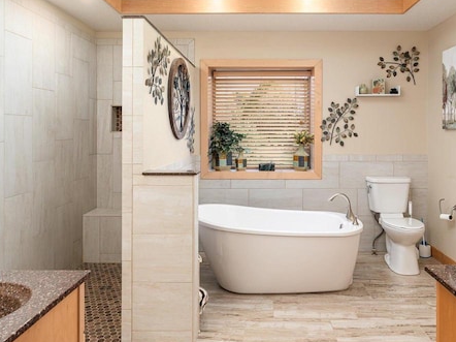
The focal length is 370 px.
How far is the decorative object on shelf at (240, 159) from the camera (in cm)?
427.7
